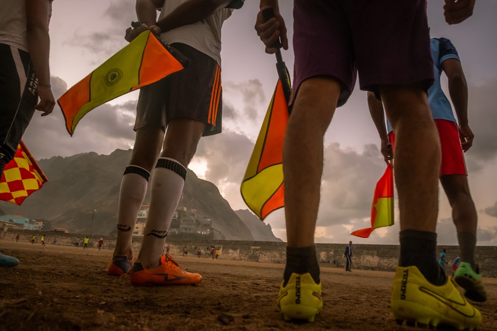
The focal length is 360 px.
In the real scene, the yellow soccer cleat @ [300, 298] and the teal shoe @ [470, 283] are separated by 40.3 inches, point to point.
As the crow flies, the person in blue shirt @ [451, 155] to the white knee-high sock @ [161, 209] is 53.3 inches.
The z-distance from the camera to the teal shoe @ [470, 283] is 58.8 inches.
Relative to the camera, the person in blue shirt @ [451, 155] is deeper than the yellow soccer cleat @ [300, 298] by 33.9 inches.
